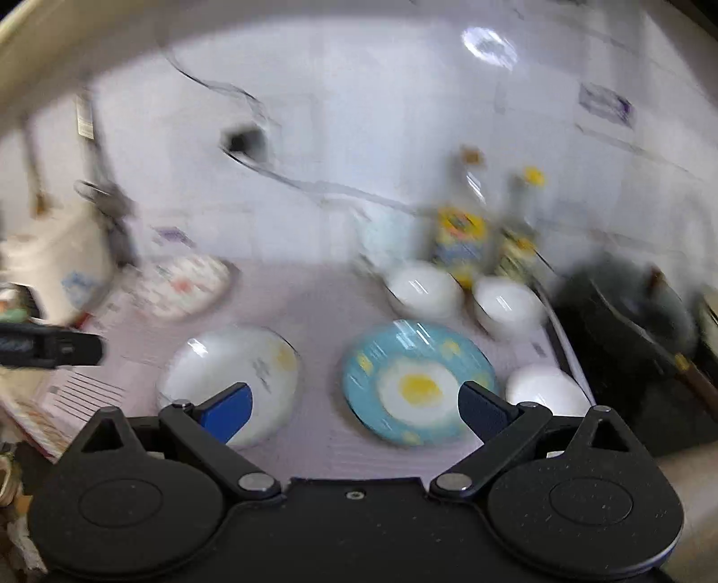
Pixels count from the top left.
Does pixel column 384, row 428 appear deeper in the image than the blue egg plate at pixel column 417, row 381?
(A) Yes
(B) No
B
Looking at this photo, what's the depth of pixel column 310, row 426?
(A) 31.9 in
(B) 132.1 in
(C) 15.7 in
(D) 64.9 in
C
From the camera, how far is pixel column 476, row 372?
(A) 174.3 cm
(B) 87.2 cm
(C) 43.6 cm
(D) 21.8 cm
C
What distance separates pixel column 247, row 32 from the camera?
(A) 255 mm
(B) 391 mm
B
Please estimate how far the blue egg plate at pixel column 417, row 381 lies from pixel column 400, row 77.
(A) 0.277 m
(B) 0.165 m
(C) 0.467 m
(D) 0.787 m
C
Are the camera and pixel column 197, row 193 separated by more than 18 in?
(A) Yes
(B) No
A
